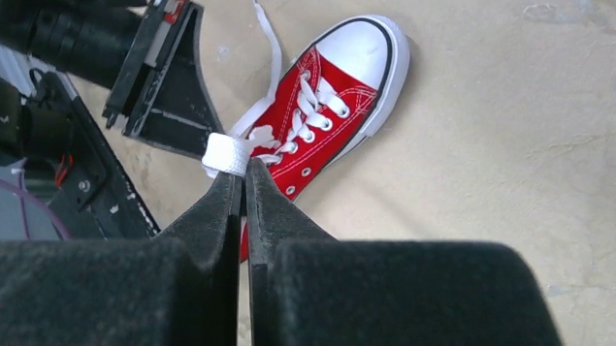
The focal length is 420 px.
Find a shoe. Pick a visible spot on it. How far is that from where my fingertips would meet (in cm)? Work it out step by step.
Where the fingertips would meet: at (243, 165), depth ≈ 15.0 cm
Shoe: at (341, 81), depth ≈ 31.9 cm
Ahead = object depth − fingertip depth = 31.9 − 15.0 = 16.9 cm
Right of the fingertips ≈ 7.2 cm
Down from the fingertips ≈ -4.6 cm
Total distance = √(ahead² + right² + down²) = √(16.9² + 7.2² + (-4.6)²) = 18.9 cm
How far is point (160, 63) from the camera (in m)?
0.267
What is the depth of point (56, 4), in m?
0.248
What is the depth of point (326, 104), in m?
0.318
